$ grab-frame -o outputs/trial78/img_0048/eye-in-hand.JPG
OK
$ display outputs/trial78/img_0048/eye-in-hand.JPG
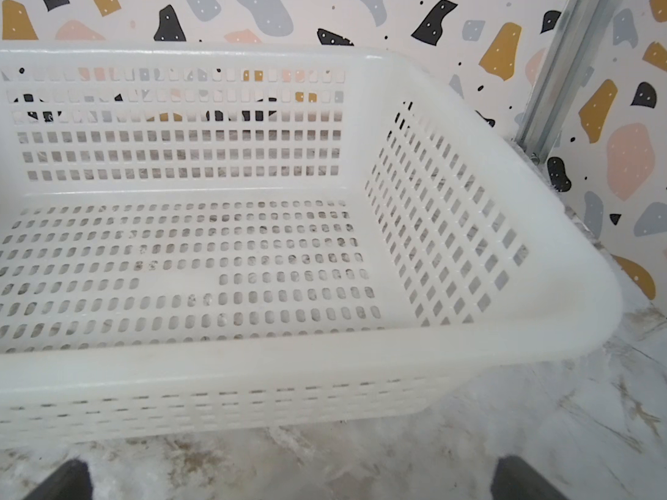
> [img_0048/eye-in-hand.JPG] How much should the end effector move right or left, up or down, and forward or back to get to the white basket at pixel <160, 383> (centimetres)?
3.6 cm to the left, then 0.9 cm up, then 1.9 cm forward
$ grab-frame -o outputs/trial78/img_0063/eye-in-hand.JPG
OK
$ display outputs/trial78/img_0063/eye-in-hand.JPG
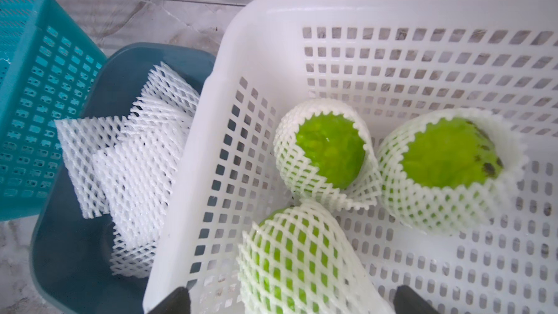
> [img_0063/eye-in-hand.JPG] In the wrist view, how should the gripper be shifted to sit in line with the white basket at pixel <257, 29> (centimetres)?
2.6 cm to the left, then 10.8 cm up
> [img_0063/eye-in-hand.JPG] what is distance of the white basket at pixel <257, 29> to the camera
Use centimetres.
14.4 cm
